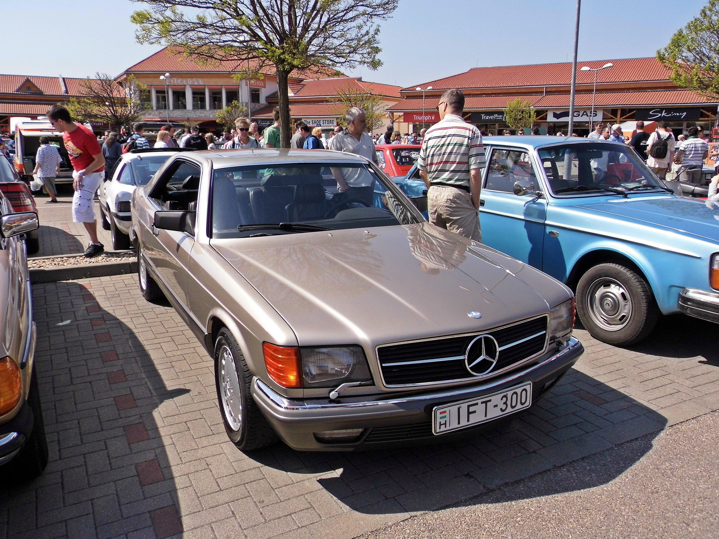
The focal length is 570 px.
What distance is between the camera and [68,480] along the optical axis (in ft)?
9.68

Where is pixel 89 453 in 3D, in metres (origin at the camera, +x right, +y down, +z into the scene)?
(-1.53, 1.04, 3.21)

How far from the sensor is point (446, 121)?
5062mm

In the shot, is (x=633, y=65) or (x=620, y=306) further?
(x=633, y=65)

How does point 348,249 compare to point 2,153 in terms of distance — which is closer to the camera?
point 348,249

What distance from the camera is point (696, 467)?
3062mm

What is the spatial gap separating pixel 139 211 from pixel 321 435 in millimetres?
3848

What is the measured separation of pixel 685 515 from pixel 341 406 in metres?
1.72

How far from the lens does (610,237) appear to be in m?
4.75

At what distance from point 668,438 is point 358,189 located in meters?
2.61

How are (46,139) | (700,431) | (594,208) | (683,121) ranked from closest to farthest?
(700,431) < (594,208) < (46,139) < (683,121)

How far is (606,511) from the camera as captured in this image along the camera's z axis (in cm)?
271

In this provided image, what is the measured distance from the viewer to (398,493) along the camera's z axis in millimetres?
2859

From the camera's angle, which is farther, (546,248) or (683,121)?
(683,121)

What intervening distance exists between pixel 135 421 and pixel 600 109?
145ft

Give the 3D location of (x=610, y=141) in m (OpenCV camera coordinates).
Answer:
(2.60, -1.33, 5.85)

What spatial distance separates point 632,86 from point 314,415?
4664cm

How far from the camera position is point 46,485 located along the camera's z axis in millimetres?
2914

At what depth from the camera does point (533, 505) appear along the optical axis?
2.76 meters

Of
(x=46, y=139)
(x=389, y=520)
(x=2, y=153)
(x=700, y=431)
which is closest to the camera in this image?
(x=389, y=520)

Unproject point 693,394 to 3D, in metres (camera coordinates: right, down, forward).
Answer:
(2.33, 0.87, 3.94)

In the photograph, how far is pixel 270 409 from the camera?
8.66 feet

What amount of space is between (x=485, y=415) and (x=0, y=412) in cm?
218
